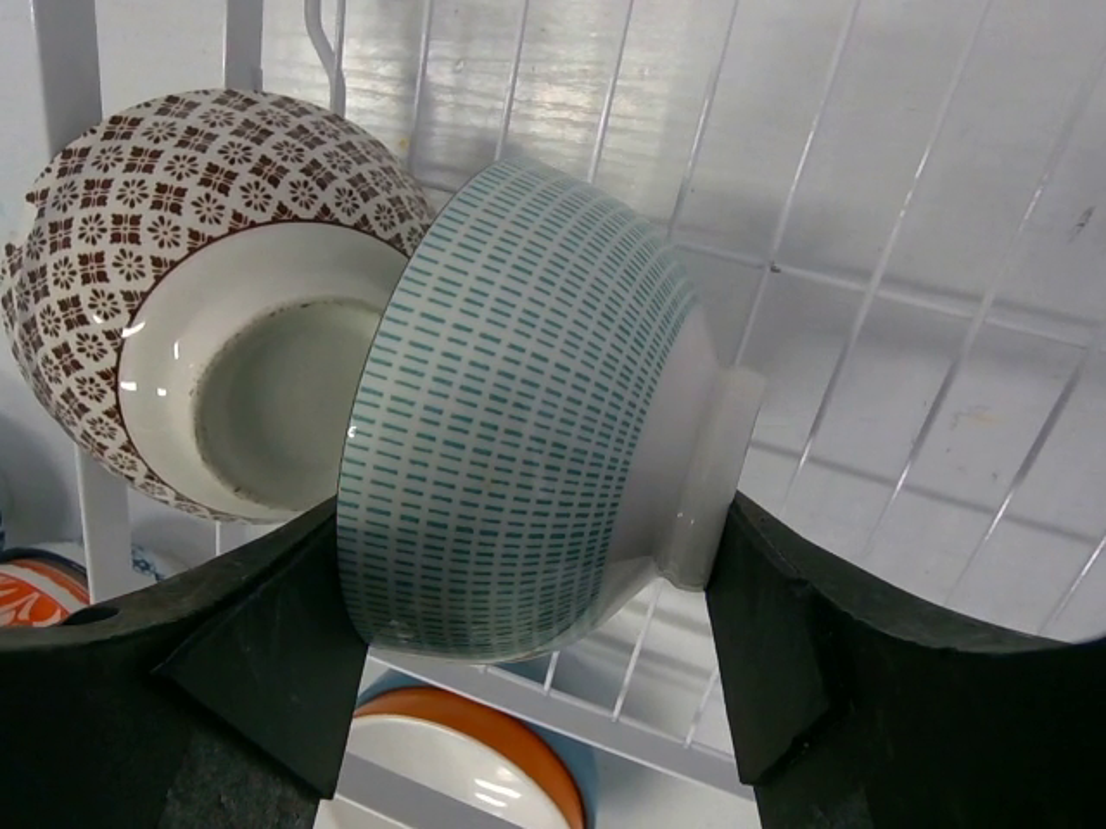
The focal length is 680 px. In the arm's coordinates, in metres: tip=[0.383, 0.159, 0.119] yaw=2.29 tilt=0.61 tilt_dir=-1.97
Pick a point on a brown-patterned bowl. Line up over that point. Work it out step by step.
Brown-patterned bowl: pixel (201, 268)
Where the gripper would land: (542, 495)
Offset right in the image ≈ -0.063 m
Offset up in the image ≈ 0.049 m
Image right, in the arm's axes = (cos(yaw), sin(yaw)) = (cos(2.29), sin(2.29)) = (-0.659, 0.752)
Image up, in the arm's axes = (-sin(yaw), cos(yaw)) = (-0.752, -0.659)
Move = offset right · image right + offset up · image up = -0.063 · (-0.659, 0.752) + 0.049 · (-0.752, -0.659) = (0.005, -0.080) m
Goal = tip + move = (0.383, 0.159) + (0.005, -0.080) = (0.388, 0.079) m
Length of the move = √(0.005² + (-0.080)²) = 0.080 m
Already lined up (within 0.02 m)? 0.080 ≥ 0.02, so no
